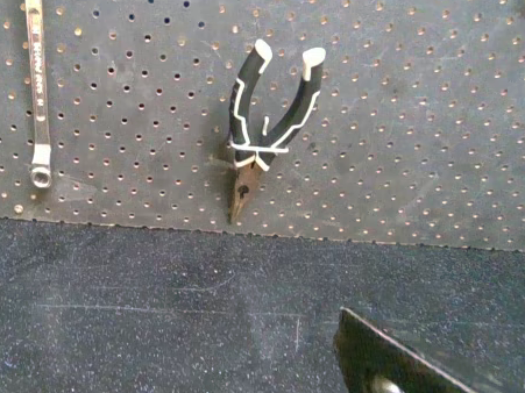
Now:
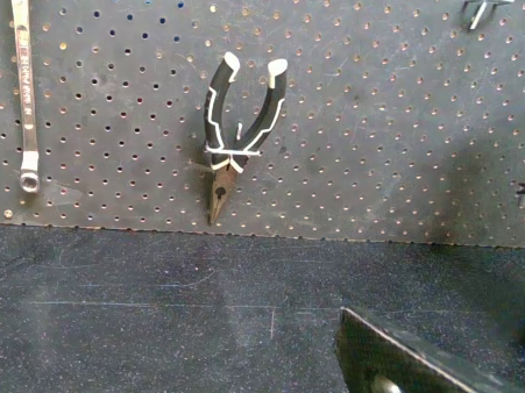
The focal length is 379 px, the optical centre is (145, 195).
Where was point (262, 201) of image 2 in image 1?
[286, 200]
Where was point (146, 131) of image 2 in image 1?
[165, 125]
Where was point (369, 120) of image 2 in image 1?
[408, 115]
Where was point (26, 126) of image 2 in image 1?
[37, 117]
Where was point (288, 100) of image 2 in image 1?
[321, 93]
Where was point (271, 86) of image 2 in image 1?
[306, 78]
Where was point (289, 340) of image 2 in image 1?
[315, 352]
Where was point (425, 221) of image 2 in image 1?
[461, 224]
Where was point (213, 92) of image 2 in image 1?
[241, 83]
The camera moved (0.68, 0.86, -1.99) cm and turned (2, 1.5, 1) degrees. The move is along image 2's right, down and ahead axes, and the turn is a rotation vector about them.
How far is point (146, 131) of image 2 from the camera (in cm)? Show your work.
Match in image 1: (165, 125)
Lens distortion: small
Without the rotation = (165, 125) rotated by (-2, -1.5, -1) degrees = (154, 138)
Disparity in x = 154 - 146 = 8 px, too small to triangulate
Estimated depth ≈ 33.4 cm
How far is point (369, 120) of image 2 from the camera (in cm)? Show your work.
Match in image 1: (408, 115)
Lens distortion: small
Without the rotation = (408, 115) rotated by (-2, -1.5, -1) degrees = (391, 126)
Disparity in x = 391 - 369 = 22 px
Pixels from centre = 391 - 145 = 246 px
Depth = (focal length · move right - pixels from centre · move ahead) / disparity = (379 · 0.68 - 246 · (-1.99)) / 22 = (257.72 - (-489.54)) / 22 = 747.26 / 22 = 34.0 cm
